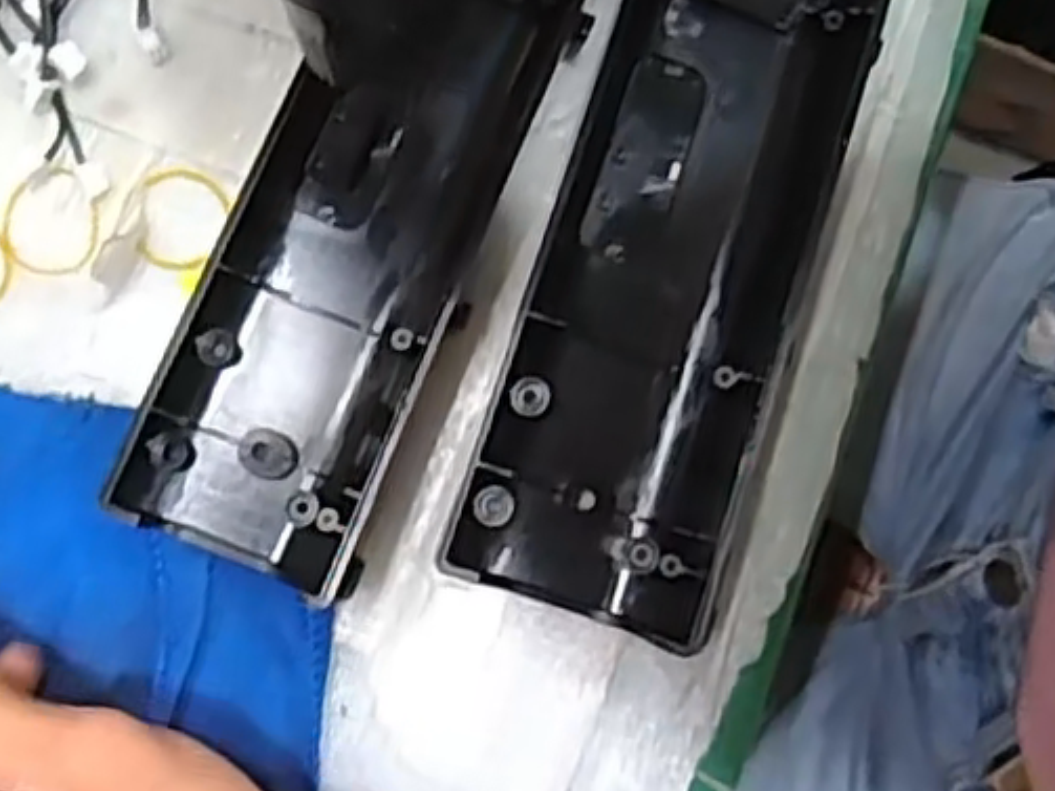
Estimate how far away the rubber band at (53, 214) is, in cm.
35.0
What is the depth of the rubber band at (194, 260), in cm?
35.1
